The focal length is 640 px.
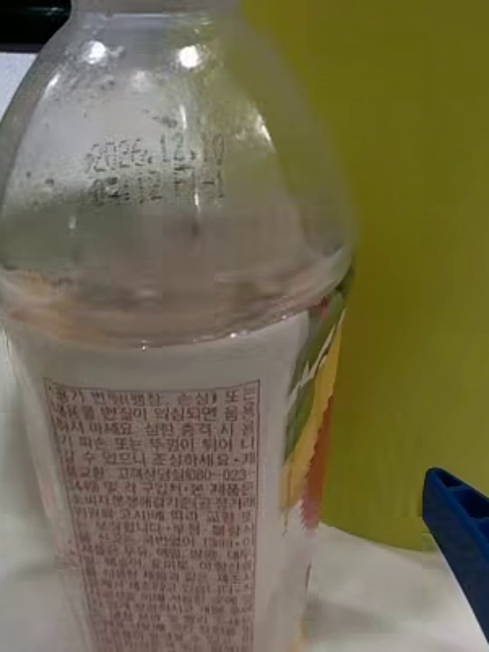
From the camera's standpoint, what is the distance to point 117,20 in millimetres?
85

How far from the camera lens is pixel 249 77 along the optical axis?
0.091m

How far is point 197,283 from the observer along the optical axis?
0.088 m

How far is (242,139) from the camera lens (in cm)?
8.9

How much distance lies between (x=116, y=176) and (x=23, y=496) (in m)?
0.194

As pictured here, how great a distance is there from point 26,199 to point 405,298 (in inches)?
4.34

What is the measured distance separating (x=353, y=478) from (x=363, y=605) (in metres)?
0.040

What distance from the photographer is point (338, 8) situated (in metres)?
0.133

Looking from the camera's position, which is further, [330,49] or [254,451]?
[330,49]

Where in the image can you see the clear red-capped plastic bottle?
(169, 326)

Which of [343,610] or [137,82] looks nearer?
[137,82]

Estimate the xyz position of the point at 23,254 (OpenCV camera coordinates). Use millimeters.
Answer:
(-31, -10, 88)

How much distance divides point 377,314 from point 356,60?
67 mm

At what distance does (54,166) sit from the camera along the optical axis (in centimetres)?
8.5

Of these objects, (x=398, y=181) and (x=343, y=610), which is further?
(x=343, y=610)

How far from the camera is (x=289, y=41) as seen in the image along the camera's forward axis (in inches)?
5.58

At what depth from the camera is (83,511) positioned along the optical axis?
0.114 meters

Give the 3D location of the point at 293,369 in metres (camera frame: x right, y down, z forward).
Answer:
(0.008, 0.007, 0.103)
